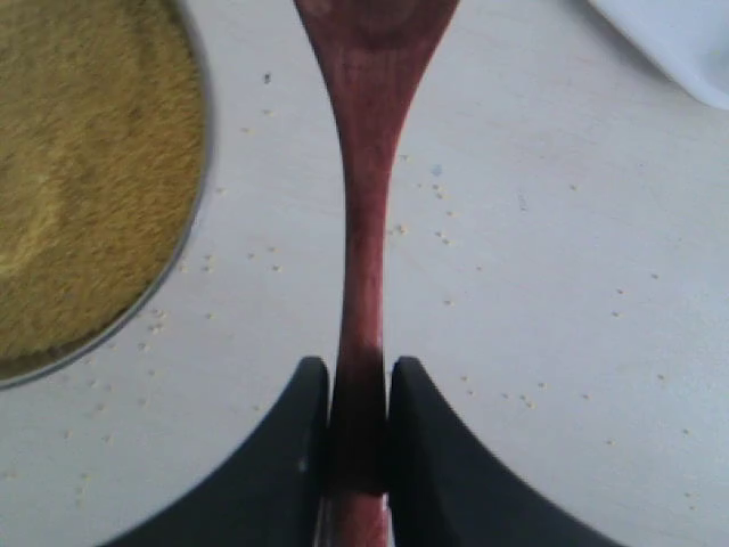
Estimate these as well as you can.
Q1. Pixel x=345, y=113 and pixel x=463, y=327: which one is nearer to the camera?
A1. Pixel x=345, y=113.

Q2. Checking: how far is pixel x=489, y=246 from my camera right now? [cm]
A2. 23.3 centimeters.

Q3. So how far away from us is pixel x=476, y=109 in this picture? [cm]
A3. 22.5 centimeters.

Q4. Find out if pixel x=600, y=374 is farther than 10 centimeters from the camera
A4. Yes.

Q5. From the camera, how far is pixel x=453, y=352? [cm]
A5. 23.7 centimeters.

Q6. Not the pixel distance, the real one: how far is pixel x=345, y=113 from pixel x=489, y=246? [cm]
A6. 14.1 centimeters.

